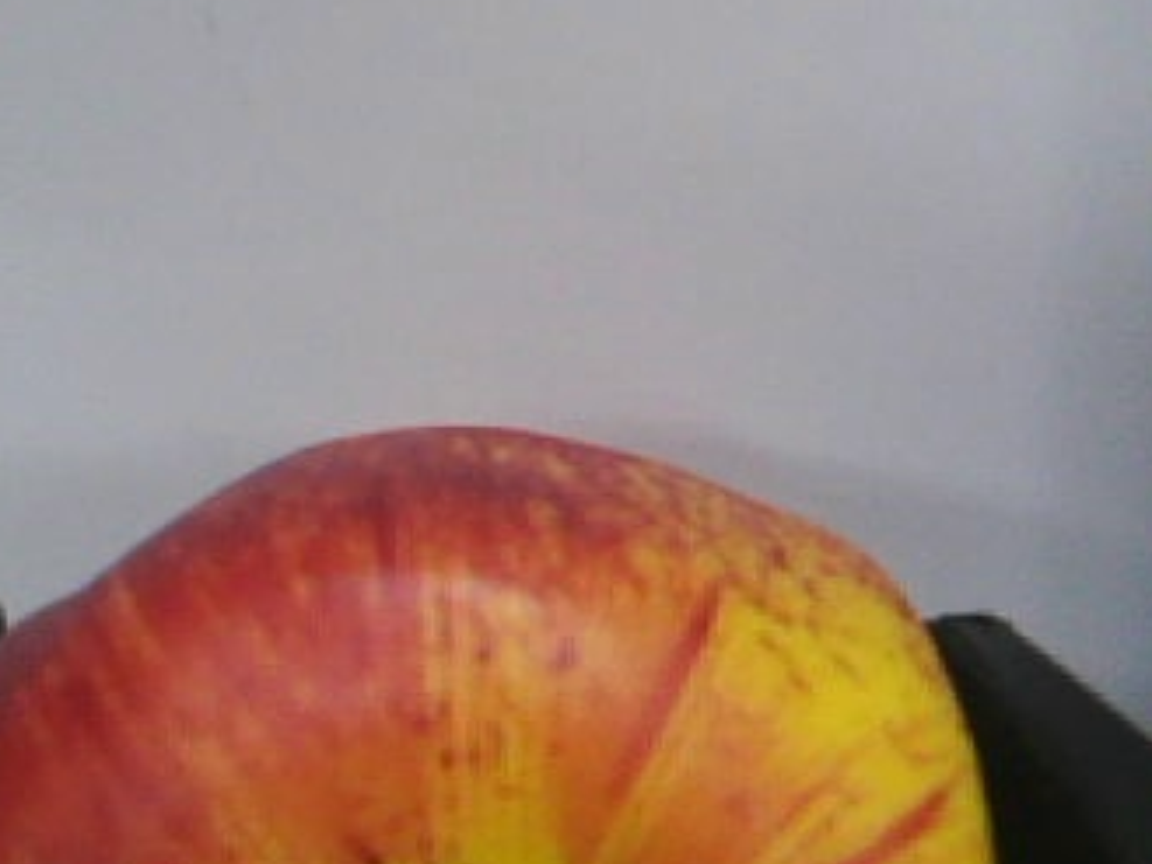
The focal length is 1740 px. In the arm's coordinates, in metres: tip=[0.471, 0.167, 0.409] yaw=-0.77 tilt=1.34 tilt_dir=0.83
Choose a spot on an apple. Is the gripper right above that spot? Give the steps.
Apple: at (456, 848)
Going straight down, the gripper lands at: (471, 729)
Gap right in the picture ≈ 0.002 m
Gap up in the picture ≈ -0.025 m
Picture right, in the arm's axes = (cos(yaw), sin(yaw)) = (cos(-0.77), sin(-0.77)) = (0.718, -0.696)
Picture up, in the arm's axes = (-sin(yaw), cos(yaw)) = (0.696, 0.718)
Move = gap right · picture right + gap up · picture up = 0.002 · (0.718, -0.696) + (-0.025) · (0.696, 0.718) = (-0.016, -0.019) m
New position = tip + move = (0.471, 0.167) + (-0.016, -0.019) = (0.455, 0.148) m
Length of the move = √((-0.016)² + (-0.019)²) = 0.025 m
Lined up (within 0.02 m)? 0.025 ≥ 0.02, so no
